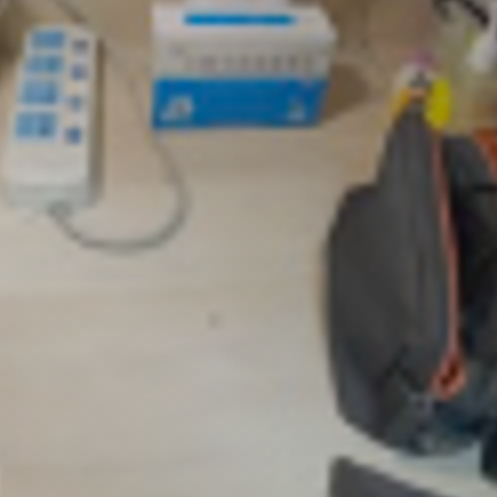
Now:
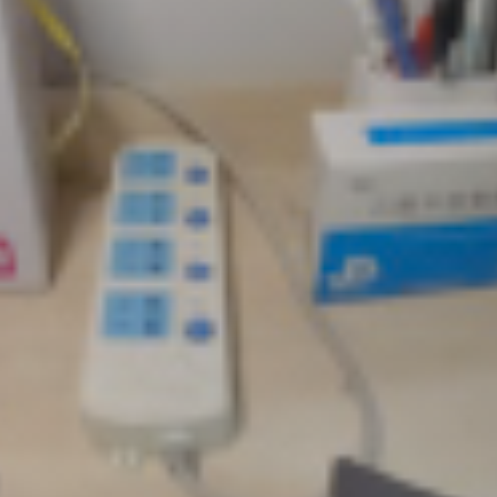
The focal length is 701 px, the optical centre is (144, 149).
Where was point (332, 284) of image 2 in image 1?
[162, 115]
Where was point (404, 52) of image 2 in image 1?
out of view
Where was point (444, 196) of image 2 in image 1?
[235, 60]
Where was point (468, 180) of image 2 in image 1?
[251, 50]
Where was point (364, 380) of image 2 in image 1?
[181, 175]
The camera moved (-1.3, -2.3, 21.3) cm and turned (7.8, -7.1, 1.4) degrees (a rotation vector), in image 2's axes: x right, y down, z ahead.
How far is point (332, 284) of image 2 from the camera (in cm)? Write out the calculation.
Same point in image 1: (162, 115)
Lens distortion: too large to triangulate
Depth ~ 36.7 cm
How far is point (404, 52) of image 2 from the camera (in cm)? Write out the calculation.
Same point in image 1: out of view, so can't triangulate
Depth ~ 35.3 cm
